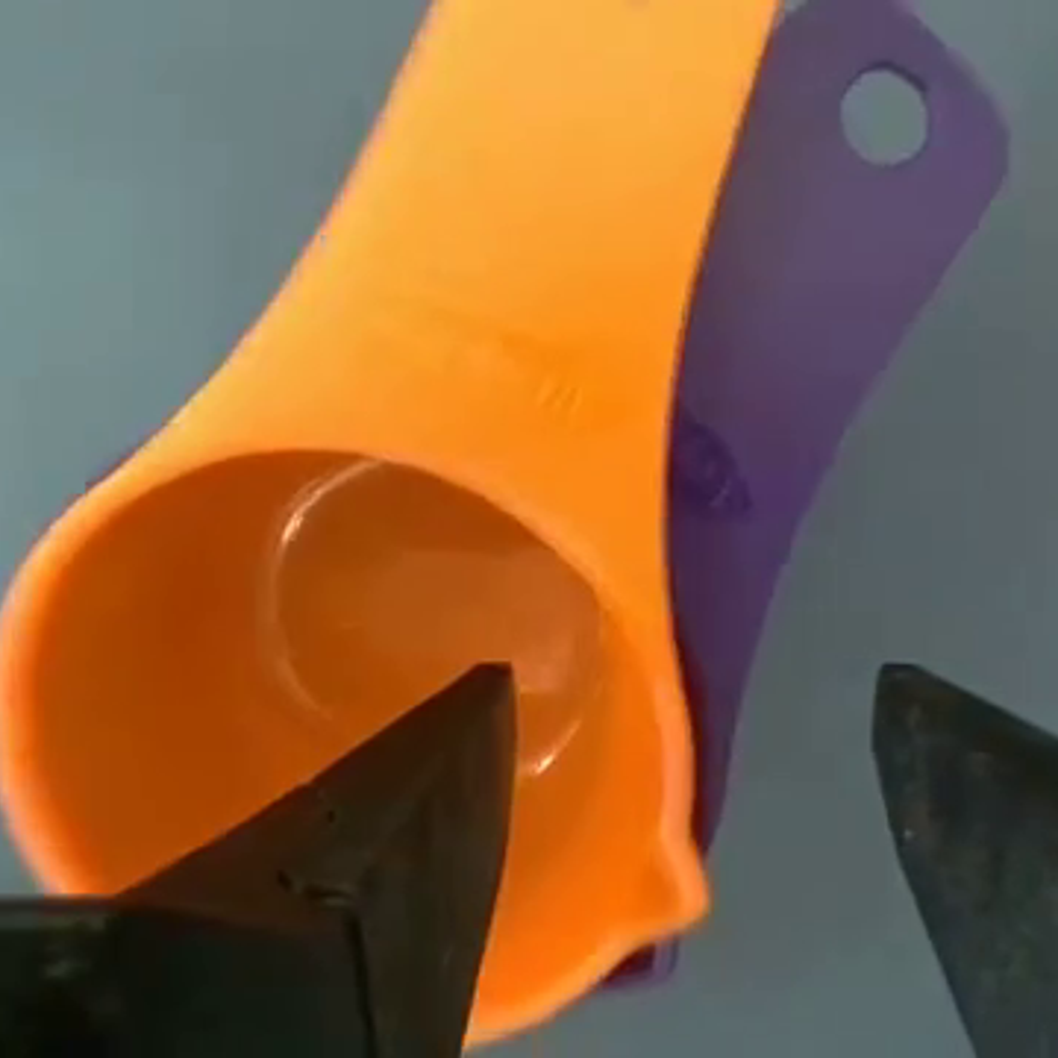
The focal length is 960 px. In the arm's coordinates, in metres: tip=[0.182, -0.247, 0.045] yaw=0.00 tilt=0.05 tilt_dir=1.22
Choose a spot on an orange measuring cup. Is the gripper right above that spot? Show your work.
Orange measuring cup: at (354, 636)
Where the gripper would land: (661, 529)
Gap right in the image ≈ -0.052 m
Gap up in the image ≈ -0.010 m
Image right, in the arm's axes = (cos(yaw), sin(yaw)) = (cos(0.00), sin(0.00)) = (1.000, 0.000)
Image up, in the arm's axes = (-sin(yaw), cos(yaw)) = (0.000, 1.000)
Move = gap right × image right + gap up × image up = -0.052 × (1.000, 0.000) + (-0.010) × (0.000, 1.000) = (-0.052, -0.010) m
Target = tip + move = (0.182, -0.247) + (-0.052, -0.010) = (0.130, -0.257) m
Distance to move = √((-0.052)² + (-0.010)²) = 0.053 m
Lined up (within 0.02 m)? 0.053 ≥ 0.02, so no
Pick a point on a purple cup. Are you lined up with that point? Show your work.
Purple cup: at (794, 324)
Where the gripper would land: (661, 529)
Gap right in the image ≈ 0.023 m
Gap up in the image ≈ 0.037 m
Image right, in the arm's axes = (cos(yaw), sin(yaw)) = (cos(0.00), sin(0.00)) = (1.000, 0.000)
Image up, in the arm's axes = (-sin(yaw), cos(yaw)) = (0.000, 1.000)
Move = gap right × image right + gap up × image up = 0.023 × (1.000, 0.000) + 0.037 × (0.000, 1.000) = (0.023, 0.037) m
Target = tip + move = (0.182, -0.247) + (0.023, 0.037) = (0.205, -0.210) m
Distance to move = √(0.023² + 0.037²) = 0.044 m
Lined up (within 0.02 m)? 0.044 ≥ 0.02, so no
